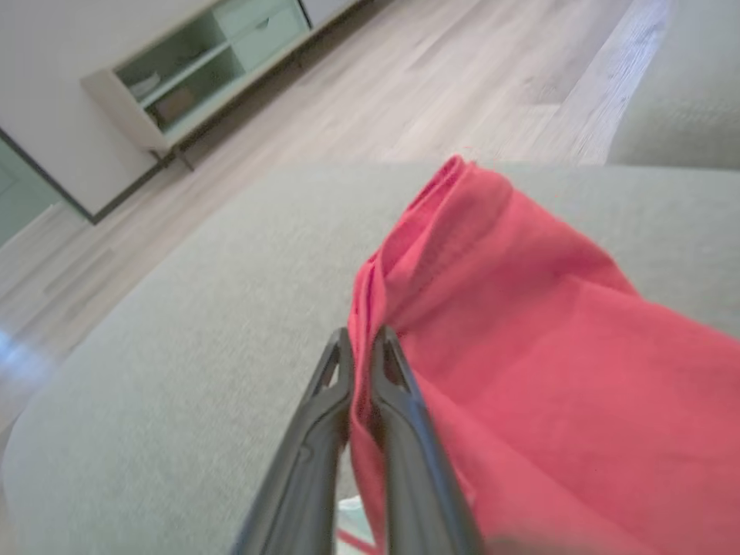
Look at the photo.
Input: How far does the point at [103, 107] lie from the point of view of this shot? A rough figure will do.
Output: 190 cm
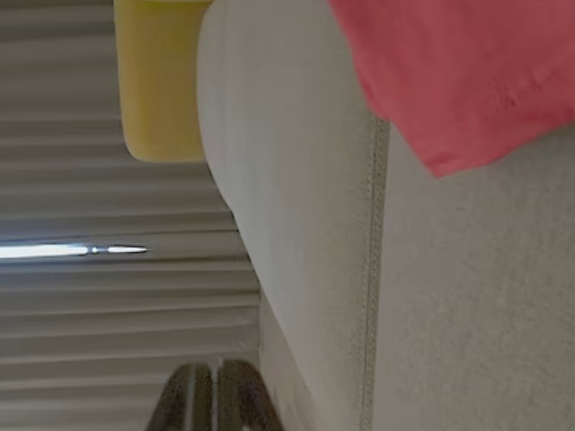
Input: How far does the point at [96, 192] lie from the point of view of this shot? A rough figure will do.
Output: 365 cm
